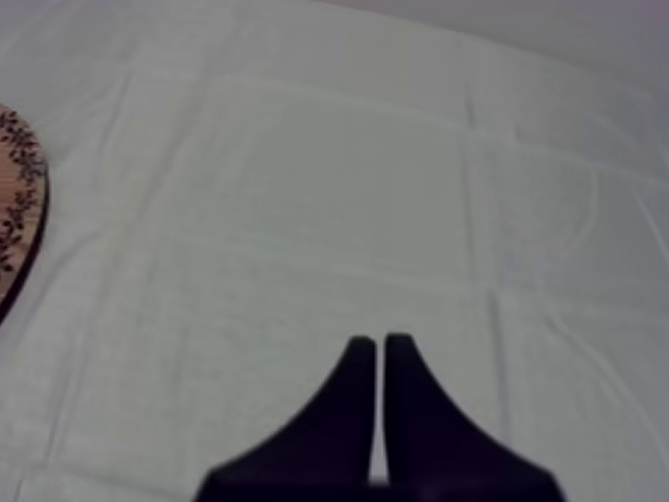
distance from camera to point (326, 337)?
The distance from the camera to point (326, 337) is 0.304m.
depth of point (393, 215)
The distance from the camera to point (393, 215) comes out to 0.379m.
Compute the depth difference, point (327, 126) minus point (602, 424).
Measured from the camera, point (327, 126) sits behind point (602, 424) by 0.151m.
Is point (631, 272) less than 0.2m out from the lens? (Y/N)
N
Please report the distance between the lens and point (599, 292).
The depth of point (599, 292) is 0.359m.
